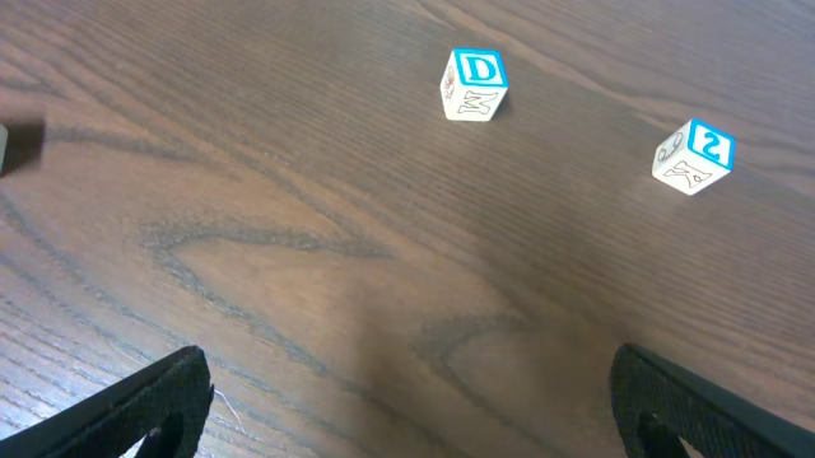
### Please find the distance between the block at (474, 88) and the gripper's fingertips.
18.5 cm.

